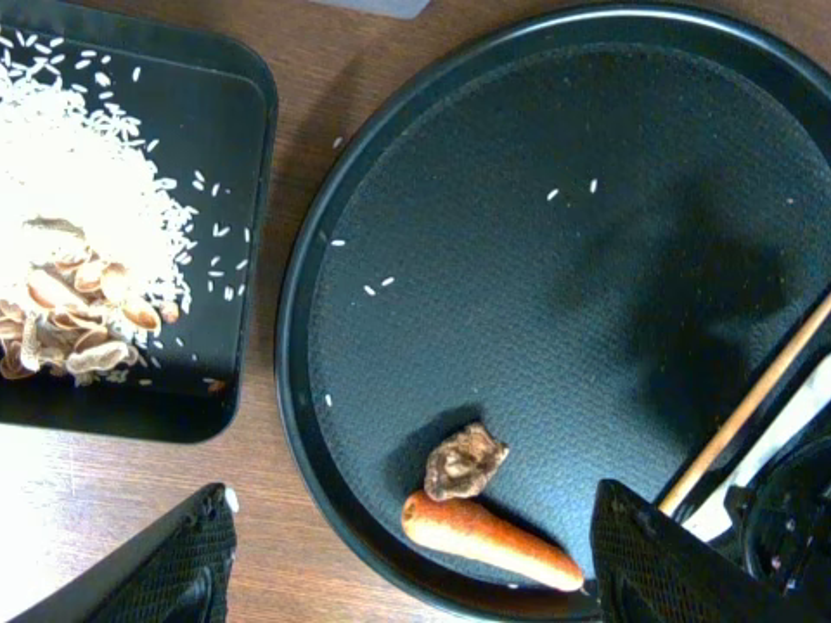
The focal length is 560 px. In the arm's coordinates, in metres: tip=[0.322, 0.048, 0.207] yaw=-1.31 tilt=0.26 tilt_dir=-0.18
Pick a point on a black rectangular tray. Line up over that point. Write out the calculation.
Black rectangular tray: pixel (234, 104)
Where the gripper would land: (371, 286)
Error right in the picture ≈ -0.066 m
Error up in the picture ≈ 0.091 m
Picture right, in the arm's axes = (cos(yaw), sin(yaw)) = (cos(-1.31), sin(-1.31)) = (0.258, -0.966)
Picture up, in the arm's axes = (-sin(yaw), cos(yaw)) = (0.966, 0.258)
Move = error right * picture right + error up * picture up = -0.066 * (0.258, -0.966) + 0.091 * (0.966, 0.258) = (0.071, 0.087) m
Goal = tip + move = (0.322, 0.048) + (0.071, 0.087) = (0.393, 0.135) m
Length of the move = sqrt(0.071^2 + 0.087^2) = 0.112 m
Lined up to begin with (within 0.02 m)? 0.112 >= 0.02, so no
